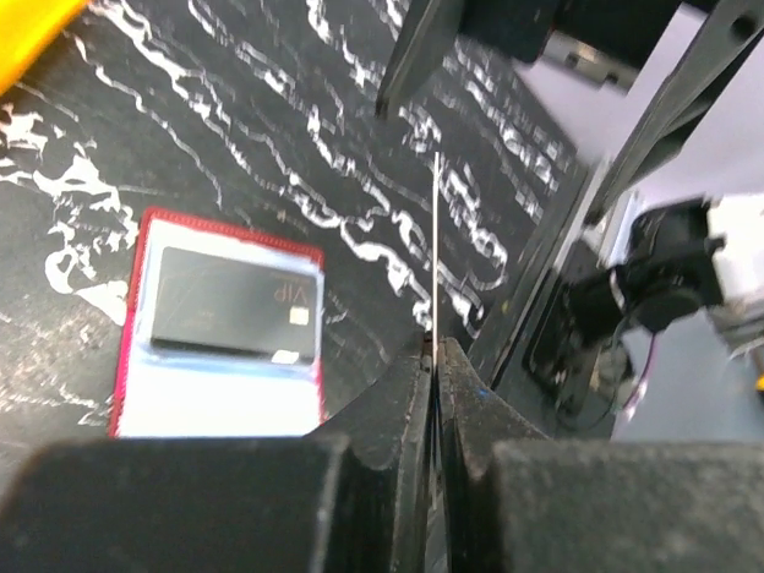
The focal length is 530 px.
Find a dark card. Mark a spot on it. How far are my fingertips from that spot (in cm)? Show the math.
Where the fingertips would meet: at (433, 347), depth ≈ 14.9 cm
Dark card: at (233, 306), depth ≈ 27.8 cm
Forward = object depth - fingertip depth = 27.8 - 14.9 = 12.9 cm
Right of the fingertips ≈ -10.8 cm
Down from the fingertips ≈ -0.6 cm
Distance = √(forward² + right² + down²) = √(12.9² + (-10.8)² + (-0.6)²) = 16.8 cm
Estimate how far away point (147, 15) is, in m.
0.33
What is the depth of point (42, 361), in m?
0.23
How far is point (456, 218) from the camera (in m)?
0.45
